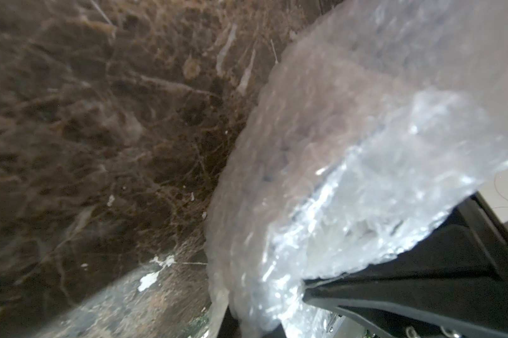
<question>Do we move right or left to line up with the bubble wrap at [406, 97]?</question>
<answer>To grasp the bubble wrap at [406, 97], the jaws have to slide right.</answer>
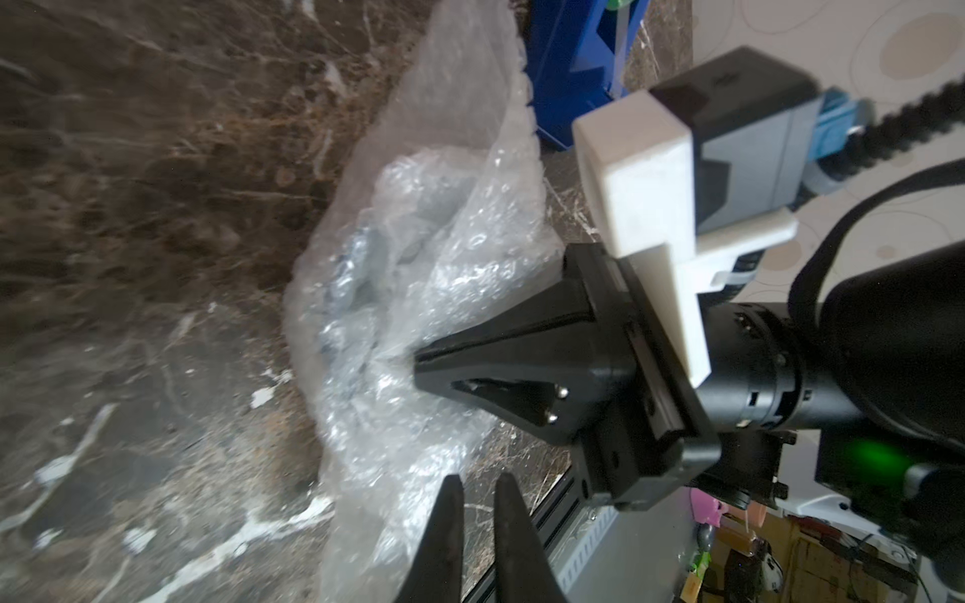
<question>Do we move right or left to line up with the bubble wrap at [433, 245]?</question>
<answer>To grasp the bubble wrap at [433, 245], the jaws have to slide left.</answer>
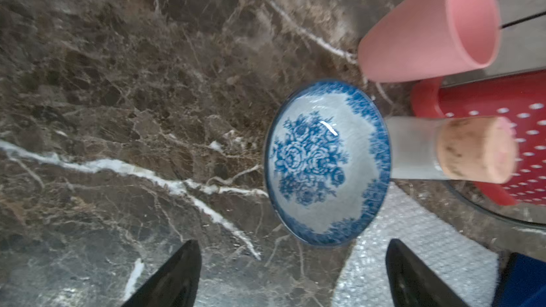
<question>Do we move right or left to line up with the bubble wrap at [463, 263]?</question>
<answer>To grasp the bubble wrap at [463, 263], the jaws have to slide right.</answer>
